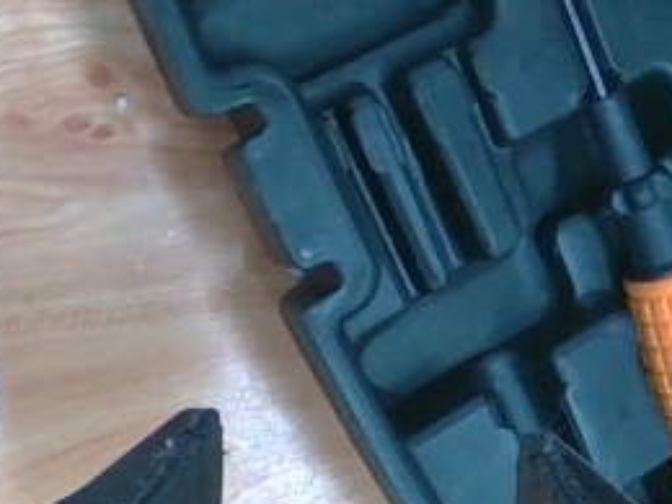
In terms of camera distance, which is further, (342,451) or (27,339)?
(342,451)

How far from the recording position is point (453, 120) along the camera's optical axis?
209 millimetres

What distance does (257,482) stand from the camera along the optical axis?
0.224 metres

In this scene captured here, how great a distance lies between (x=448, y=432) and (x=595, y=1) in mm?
98

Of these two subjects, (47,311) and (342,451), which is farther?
(342,451)

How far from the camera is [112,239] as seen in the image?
21.2 cm

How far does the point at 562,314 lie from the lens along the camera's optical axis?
22.8 cm

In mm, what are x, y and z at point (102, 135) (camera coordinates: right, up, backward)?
(-48, 24, -211)

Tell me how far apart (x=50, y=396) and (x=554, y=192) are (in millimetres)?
118

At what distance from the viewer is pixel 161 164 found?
0.215 m

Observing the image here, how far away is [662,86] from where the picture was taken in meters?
0.228

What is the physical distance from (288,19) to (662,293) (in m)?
0.101

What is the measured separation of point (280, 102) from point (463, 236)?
0.168 ft

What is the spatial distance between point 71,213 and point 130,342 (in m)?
0.029

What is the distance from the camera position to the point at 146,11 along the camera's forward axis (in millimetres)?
187

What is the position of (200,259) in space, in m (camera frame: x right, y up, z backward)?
(-0.029, -0.002, -0.219)

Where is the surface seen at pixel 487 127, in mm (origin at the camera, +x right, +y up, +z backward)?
(32, 26, -215)

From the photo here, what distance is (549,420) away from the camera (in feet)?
0.726

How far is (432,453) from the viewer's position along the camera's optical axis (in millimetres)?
209

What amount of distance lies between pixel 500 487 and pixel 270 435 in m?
0.052
